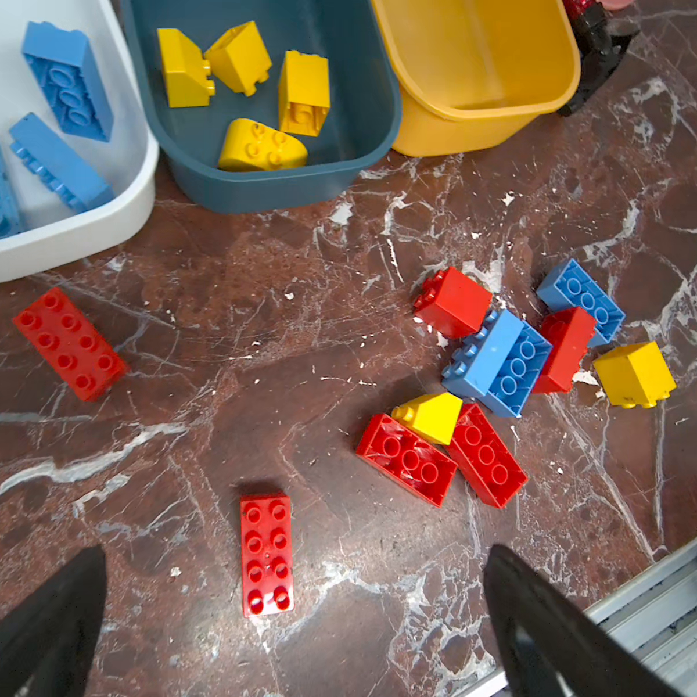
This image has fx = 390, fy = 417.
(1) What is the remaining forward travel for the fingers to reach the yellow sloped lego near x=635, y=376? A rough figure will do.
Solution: About 20 cm along the axis.
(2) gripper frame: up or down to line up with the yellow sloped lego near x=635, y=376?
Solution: Move the gripper down.
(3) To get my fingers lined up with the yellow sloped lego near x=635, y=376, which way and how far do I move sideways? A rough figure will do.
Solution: 27 cm right, roughly.
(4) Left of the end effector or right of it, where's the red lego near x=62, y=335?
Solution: Left.
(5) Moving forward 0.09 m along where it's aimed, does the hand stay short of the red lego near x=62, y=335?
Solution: Yes
